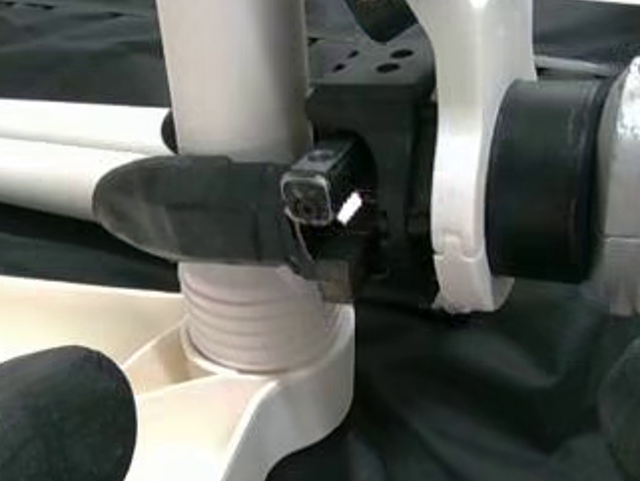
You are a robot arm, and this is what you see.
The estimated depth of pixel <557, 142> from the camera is 0.170 m.
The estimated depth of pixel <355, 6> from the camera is 0.171 m.
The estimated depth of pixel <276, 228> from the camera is 0.180 m.
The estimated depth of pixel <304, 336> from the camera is 0.209 m.
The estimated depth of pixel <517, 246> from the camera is 0.176 m.
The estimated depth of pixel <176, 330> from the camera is 0.219 m.
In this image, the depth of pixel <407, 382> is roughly 0.251 m.
